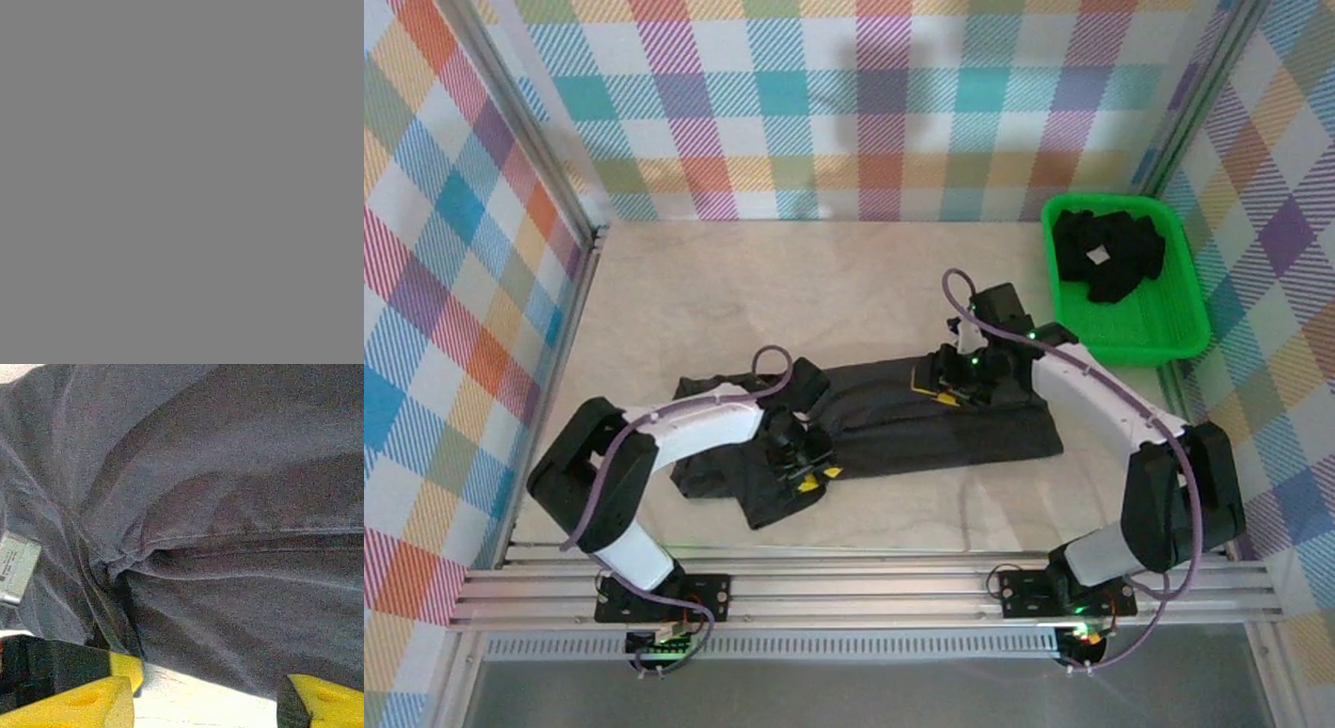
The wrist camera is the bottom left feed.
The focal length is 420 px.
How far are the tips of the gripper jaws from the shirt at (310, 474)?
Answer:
5.1 in
